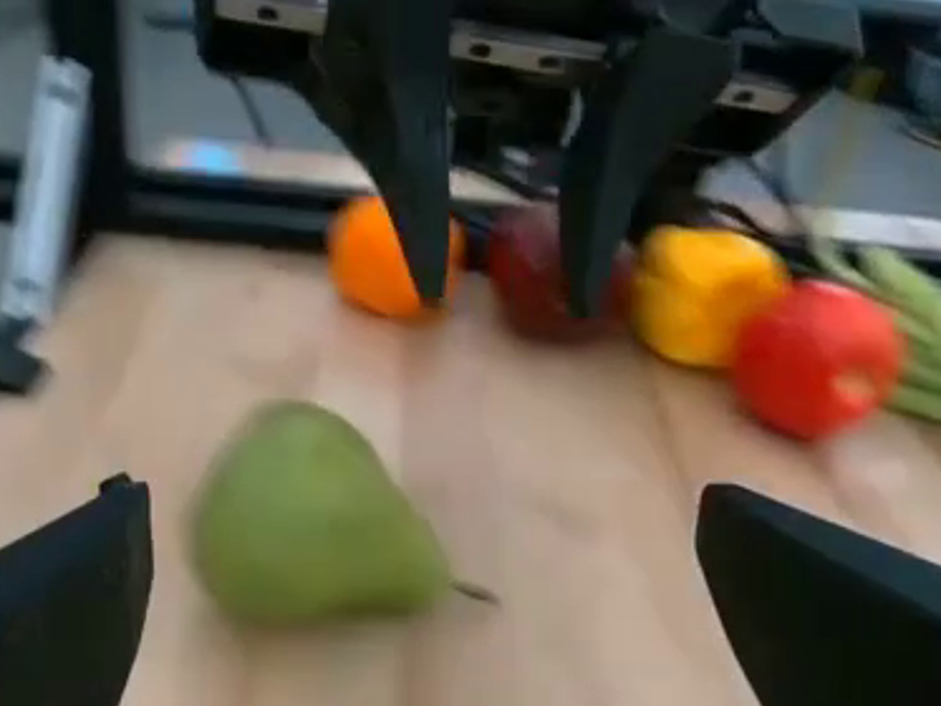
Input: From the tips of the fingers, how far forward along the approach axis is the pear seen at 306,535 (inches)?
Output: About 5.3 in, forward only.
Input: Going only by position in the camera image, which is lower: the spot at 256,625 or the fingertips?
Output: In the camera image, the spot at 256,625 appears lower than the fingertips.
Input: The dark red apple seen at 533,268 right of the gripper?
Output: Yes.
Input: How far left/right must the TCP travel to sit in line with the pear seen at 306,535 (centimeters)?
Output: Best guess: 2.9 cm to the left.
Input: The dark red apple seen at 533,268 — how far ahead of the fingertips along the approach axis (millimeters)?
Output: 340 mm ahead.
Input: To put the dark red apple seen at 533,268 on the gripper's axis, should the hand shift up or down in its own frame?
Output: Shift down.
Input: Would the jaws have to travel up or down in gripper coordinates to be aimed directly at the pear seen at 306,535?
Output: Move down.
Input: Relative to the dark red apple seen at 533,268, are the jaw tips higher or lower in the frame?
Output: The jaw tips are lower in the frame.
